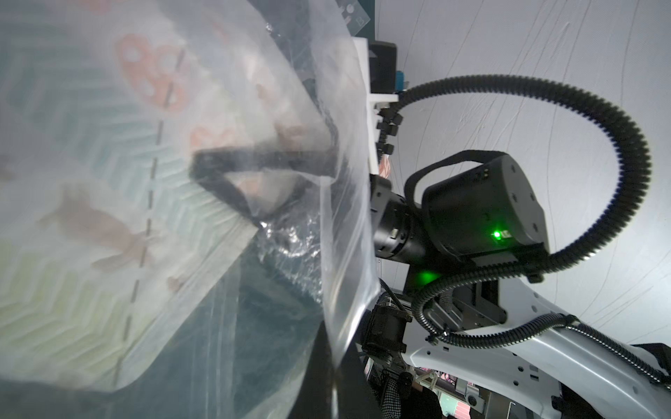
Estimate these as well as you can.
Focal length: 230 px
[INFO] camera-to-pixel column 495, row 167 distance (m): 0.15
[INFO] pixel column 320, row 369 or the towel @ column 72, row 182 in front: pixel column 320, row 369
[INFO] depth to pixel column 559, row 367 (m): 0.23
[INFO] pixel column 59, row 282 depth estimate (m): 0.10
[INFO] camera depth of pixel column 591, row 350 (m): 0.22
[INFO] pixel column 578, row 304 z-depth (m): 0.57
